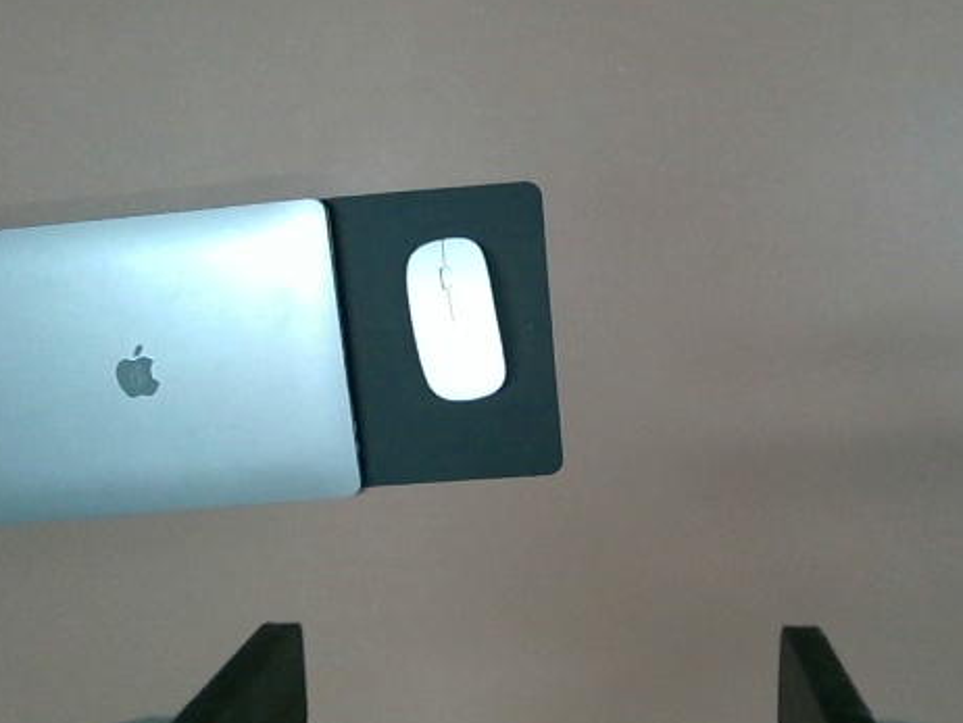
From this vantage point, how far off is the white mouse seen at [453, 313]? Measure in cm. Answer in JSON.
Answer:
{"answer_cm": 55.9}
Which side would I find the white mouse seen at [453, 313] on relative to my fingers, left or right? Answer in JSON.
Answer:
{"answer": "left"}
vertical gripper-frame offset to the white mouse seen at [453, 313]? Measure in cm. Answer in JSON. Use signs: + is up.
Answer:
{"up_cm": 6.2}
